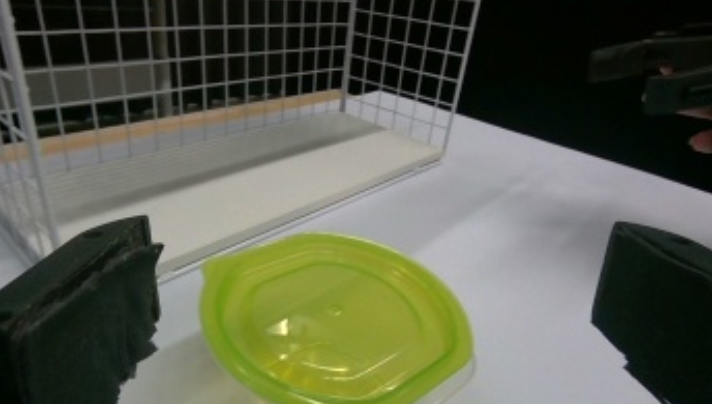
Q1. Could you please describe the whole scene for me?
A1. A container with a see-through lid sits on a pale table between two dark gripper fingers. Behind it is a wire-grid rack with a flat base, and the background is mostly dark. At the upper right, part of another dark gripper-like device and what looks like a bit of a hand can be seen.

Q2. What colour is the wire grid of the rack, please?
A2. White or light grey

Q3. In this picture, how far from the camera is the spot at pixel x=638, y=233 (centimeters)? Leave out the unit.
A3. 8.3

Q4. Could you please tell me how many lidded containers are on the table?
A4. One

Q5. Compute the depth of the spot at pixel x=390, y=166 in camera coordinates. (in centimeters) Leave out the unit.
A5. 44.7

